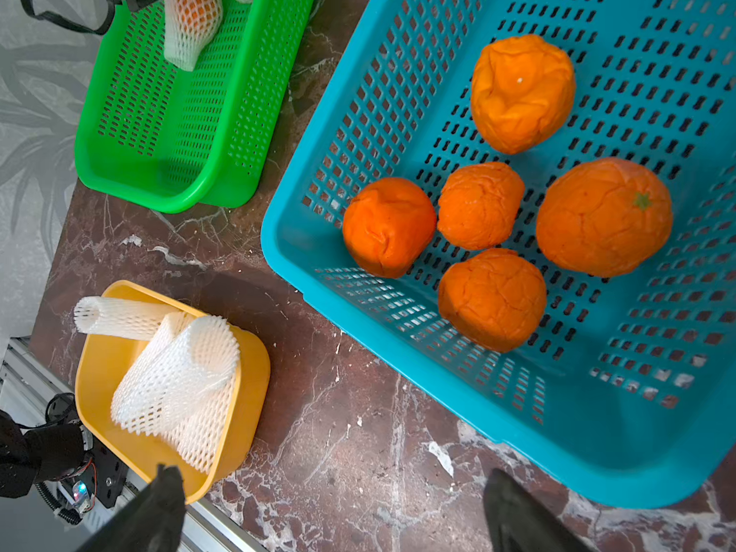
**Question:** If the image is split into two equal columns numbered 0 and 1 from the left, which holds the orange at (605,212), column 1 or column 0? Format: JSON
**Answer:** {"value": "column 1"}

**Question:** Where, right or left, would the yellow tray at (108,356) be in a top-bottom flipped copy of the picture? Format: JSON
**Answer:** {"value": "left"}

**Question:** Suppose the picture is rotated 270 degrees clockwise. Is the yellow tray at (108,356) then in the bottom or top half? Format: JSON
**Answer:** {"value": "bottom"}

